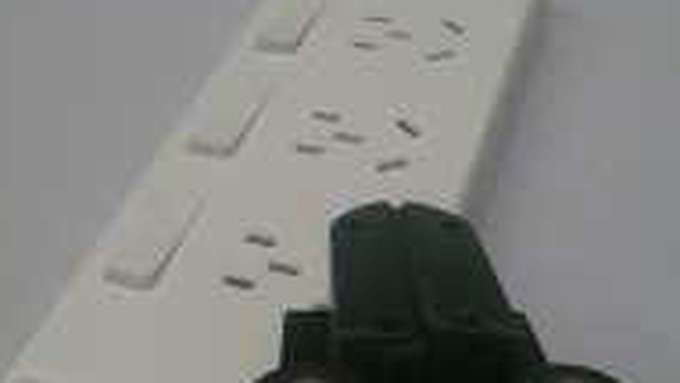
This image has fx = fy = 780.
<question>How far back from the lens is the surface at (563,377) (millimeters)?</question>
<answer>Roughly 74 mm from the viewpoint.</answer>
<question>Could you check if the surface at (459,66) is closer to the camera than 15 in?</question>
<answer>Yes</answer>
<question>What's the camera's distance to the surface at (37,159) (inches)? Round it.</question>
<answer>10 in or so.</answer>
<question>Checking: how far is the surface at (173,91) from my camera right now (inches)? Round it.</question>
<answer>I'd say 11 in.</answer>
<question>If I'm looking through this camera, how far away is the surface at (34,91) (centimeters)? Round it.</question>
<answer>Maybe 28 cm.</answer>
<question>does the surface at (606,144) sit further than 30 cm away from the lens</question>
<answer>No</answer>
